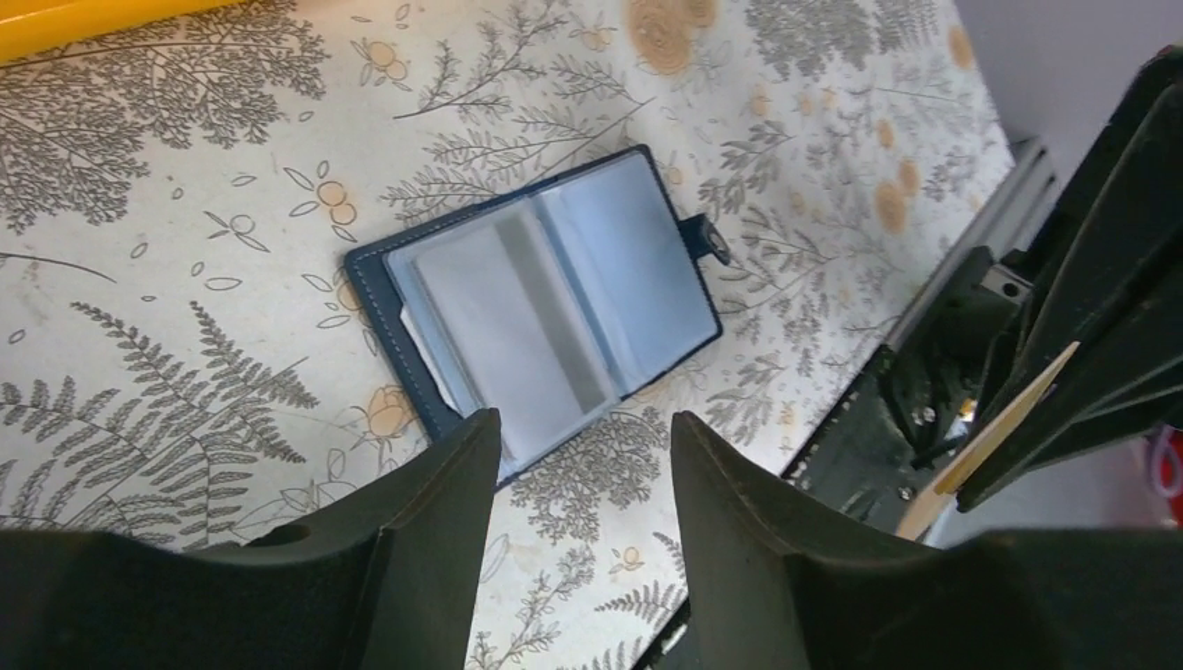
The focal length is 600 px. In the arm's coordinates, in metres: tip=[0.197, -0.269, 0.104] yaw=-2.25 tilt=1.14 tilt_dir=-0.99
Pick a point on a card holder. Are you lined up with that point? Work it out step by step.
Card holder: pixel (536, 300)
Where the gripper would land if it went straight down: (445, 426)
Offset right in the picture ≈ 0.030 m
Offset up in the picture ≈ 0.050 m
Picture right, in the arm's axes = (cos(yaw), sin(yaw)) = (cos(-2.25), sin(-2.25)) = (-0.628, -0.778)
Picture up, in the arm's axes = (-sin(yaw), cos(yaw)) = (0.778, -0.628)
Move = offset right × picture right + offset up × picture up = 0.030 × (-0.628, -0.778) + 0.050 × (0.778, -0.628) = (0.020, -0.055) m
Target = tip + move = (0.197, -0.269) + (0.020, -0.055) = (0.217, -0.324) m
Distance to move = √(0.020² + (-0.055)²) = 0.059 m
Lined up (within 0.02 m)? 0.059 ≥ 0.02, so no
